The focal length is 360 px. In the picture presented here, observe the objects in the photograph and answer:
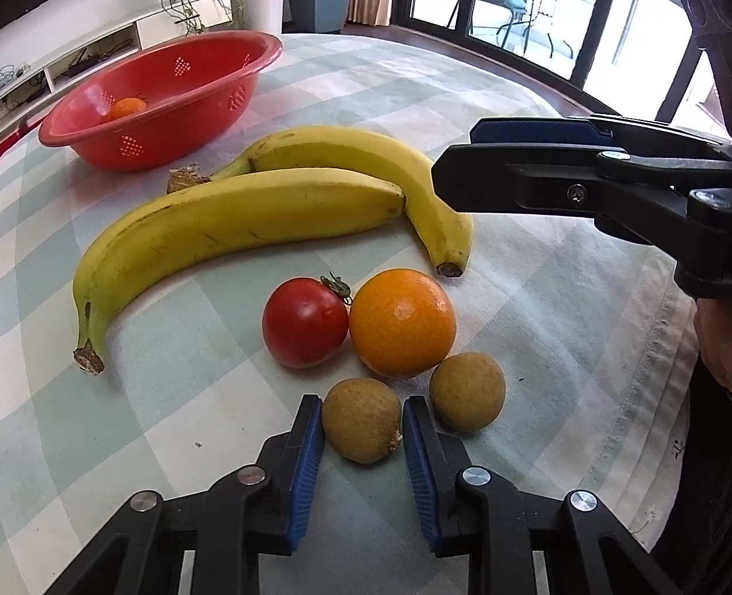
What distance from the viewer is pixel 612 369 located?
0.139m

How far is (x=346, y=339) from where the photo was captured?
0.468 ft

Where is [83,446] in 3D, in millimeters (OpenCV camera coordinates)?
(-117, 60, 105)

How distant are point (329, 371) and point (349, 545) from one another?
0.066 m

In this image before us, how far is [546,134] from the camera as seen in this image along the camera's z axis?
4.69 inches

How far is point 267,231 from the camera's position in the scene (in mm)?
158

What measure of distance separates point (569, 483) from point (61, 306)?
0.831ft

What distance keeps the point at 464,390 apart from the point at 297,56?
1.300 feet

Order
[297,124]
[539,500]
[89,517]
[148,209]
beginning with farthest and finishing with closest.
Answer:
[297,124] → [148,209] → [89,517] → [539,500]

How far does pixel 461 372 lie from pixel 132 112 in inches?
11.02

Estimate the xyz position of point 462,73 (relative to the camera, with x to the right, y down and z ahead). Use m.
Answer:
(0.108, -0.253, 0.337)

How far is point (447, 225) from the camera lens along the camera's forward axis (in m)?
0.156

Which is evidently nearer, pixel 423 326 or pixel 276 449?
pixel 276 449

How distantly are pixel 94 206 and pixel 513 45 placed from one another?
2.556m

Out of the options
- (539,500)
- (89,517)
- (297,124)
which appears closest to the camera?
(539,500)

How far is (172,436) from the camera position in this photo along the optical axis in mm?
115

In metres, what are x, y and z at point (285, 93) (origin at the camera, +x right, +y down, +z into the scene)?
(-0.069, -0.179, 0.273)

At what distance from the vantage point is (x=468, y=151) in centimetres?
8.7

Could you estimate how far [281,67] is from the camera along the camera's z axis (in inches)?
12.44

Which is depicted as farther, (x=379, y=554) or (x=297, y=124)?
(x=297, y=124)

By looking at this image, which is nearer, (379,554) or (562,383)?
(379,554)

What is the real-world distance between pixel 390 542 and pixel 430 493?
4.6cm

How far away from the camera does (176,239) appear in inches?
5.67
